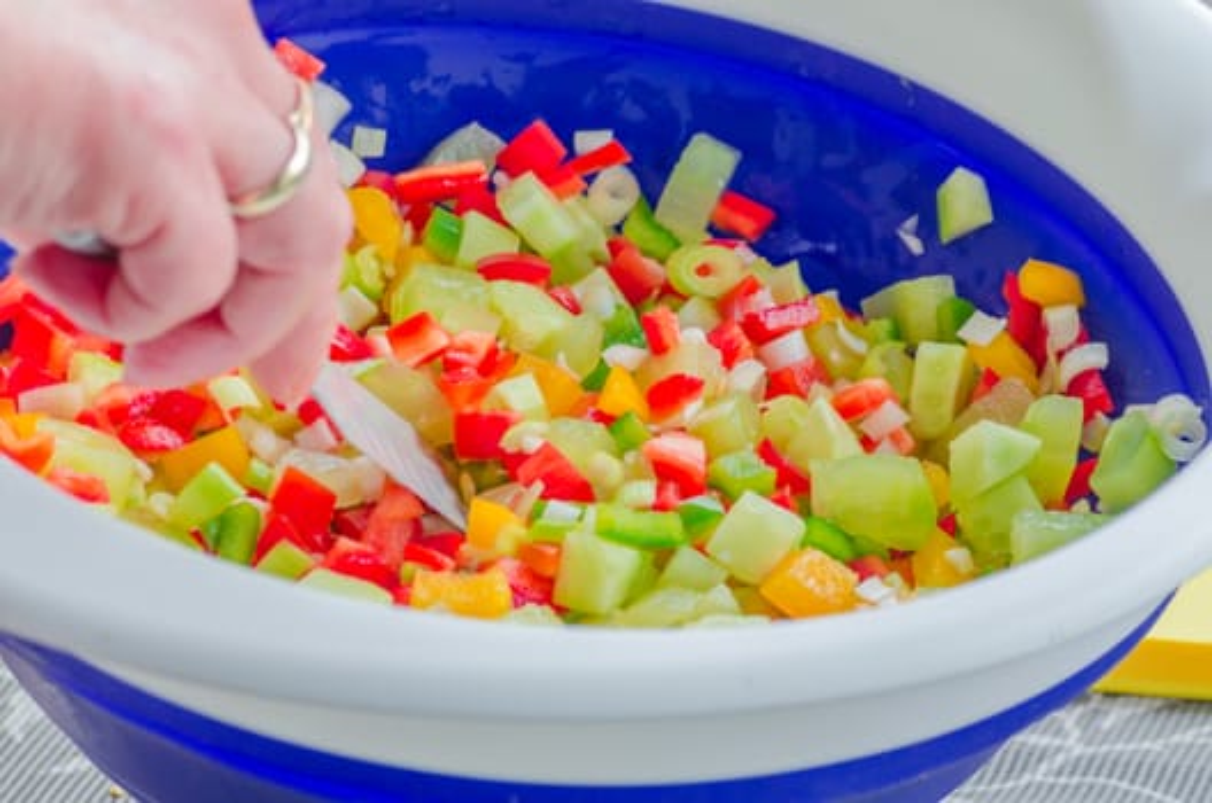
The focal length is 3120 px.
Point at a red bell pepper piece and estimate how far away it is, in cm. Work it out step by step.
Pixel: (439, 182)
Edges: (395, 191), (487, 170)
Apparent size = √((487 − 395)² + (191 − 170)²) = 94 px
True size ≈ 1.9 cm
Depth = focal length × true size / apparent size = 3120 × 1.9 / 94 = 63.1 cm
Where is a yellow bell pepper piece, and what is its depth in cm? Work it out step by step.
Pixel: (464, 593)
Edges: (412, 588), (513, 597)
Apparent size = √((513 − 412)² + (597 − 588)²) = 101 px
True size ≈ 1.7 cm
Depth = focal length × true size / apparent size = 3120 × 1.7 / 101 = 52.5 cm
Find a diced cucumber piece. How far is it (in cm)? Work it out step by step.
Pixel: (875, 499)
Edges: (811, 473), (935, 519)
Apparent size = √((935 − 811)² + (519 − 473)²) = 132 px
True size ≈ 2.4 cm
Depth = focal length × true size / apparent size = 3120 × 2.4 / 132 = 56.7 cm
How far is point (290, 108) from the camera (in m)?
0.430
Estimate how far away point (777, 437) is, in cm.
58.6
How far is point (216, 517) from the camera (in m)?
0.554
